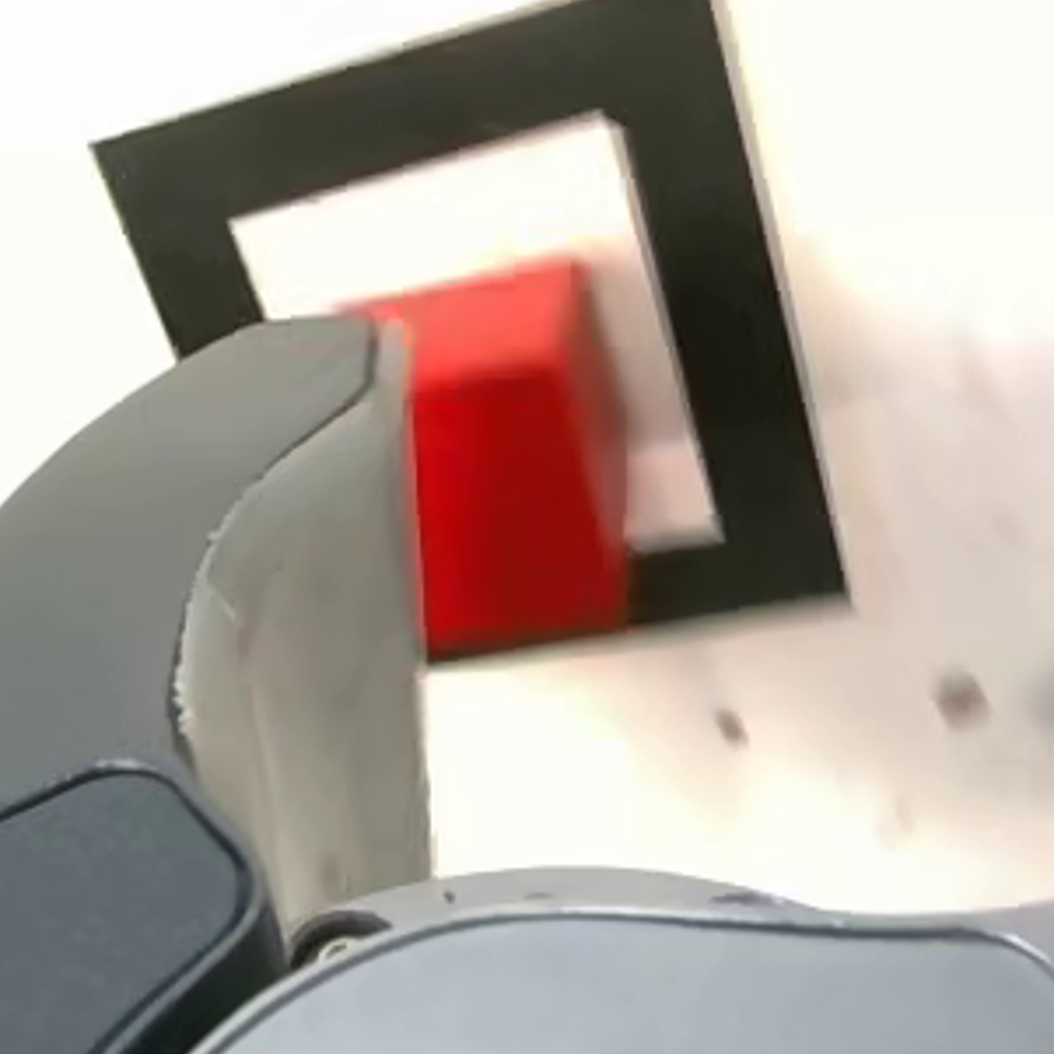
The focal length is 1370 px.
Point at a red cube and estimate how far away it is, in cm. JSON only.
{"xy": [505, 449], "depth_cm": 18.2}
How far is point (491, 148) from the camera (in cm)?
20.3
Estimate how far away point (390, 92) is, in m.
0.203
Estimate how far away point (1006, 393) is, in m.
0.205
